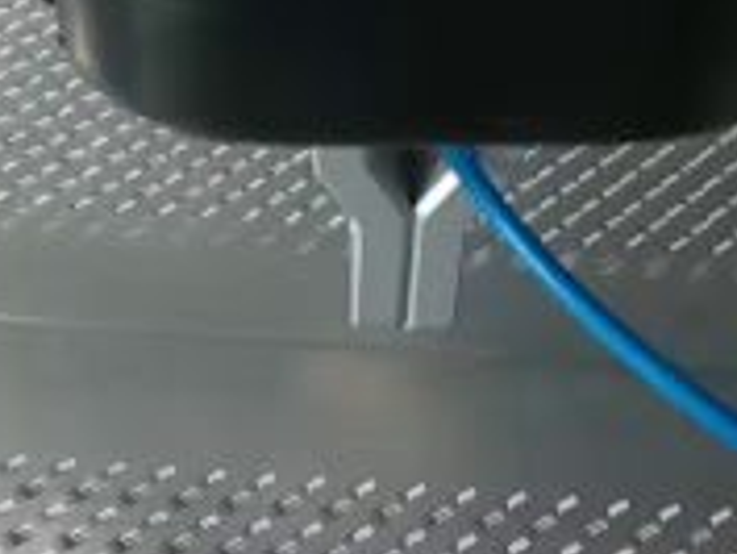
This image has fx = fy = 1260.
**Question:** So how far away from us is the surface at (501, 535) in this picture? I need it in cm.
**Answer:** 49.8 cm from the camera.

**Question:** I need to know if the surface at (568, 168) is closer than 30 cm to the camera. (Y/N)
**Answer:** N

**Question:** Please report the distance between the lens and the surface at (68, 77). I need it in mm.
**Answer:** Depth: 650 mm.

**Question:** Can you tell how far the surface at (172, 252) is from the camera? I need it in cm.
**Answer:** Somewhere near 57.9 cm.

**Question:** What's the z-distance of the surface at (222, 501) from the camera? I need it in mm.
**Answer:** The depth is 499 mm.

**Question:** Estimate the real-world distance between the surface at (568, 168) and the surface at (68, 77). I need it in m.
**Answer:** It comes to 0.260 m.

